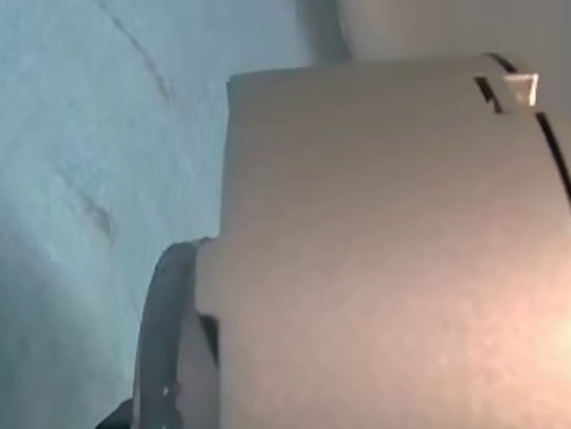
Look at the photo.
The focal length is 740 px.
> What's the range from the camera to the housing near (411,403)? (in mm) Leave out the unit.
58
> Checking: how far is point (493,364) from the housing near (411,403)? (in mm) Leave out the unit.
8
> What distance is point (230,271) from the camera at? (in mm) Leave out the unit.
65
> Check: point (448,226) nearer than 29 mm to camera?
Nope
